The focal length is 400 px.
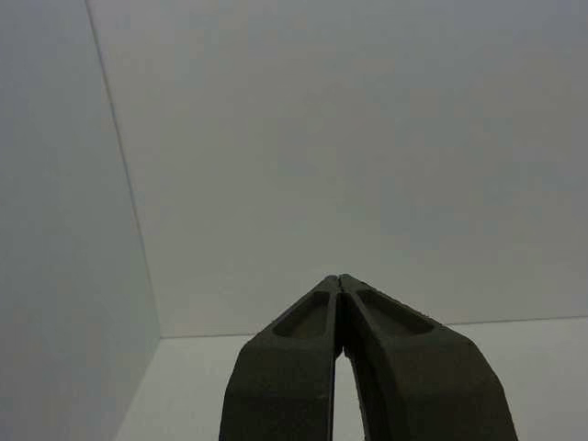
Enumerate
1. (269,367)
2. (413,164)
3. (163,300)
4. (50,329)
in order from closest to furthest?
1. (269,367)
2. (50,329)
3. (413,164)
4. (163,300)

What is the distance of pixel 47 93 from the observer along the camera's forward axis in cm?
41.9

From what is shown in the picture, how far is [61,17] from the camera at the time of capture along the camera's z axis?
43.9 centimetres

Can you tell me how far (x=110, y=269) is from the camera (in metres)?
0.515

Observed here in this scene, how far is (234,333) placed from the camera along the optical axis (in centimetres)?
63.2

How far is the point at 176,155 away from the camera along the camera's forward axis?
1.743 feet

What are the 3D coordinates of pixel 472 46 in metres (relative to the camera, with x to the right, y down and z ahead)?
(0.201, -0.196, 0.436)

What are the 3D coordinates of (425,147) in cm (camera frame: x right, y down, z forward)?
(16.3, -9.0, 48.4)

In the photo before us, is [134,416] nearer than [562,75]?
No

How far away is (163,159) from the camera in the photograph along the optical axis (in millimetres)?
535

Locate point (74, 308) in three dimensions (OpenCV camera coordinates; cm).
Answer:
(-24.2, 9.8, 45.1)

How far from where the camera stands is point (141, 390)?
1.834ft

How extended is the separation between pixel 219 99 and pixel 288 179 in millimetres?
132

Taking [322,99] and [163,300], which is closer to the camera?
[322,99]

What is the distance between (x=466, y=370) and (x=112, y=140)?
21.09 inches

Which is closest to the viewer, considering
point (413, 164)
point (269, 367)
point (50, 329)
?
point (269, 367)

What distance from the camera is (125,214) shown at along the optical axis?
54.8cm

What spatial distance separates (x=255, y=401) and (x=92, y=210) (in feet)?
1.563

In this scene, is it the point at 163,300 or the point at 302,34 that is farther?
the point at 163,300

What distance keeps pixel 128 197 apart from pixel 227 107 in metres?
0.188

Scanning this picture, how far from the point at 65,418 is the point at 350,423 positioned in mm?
315

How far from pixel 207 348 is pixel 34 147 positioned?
369 millimetres

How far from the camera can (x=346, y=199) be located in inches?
20.89
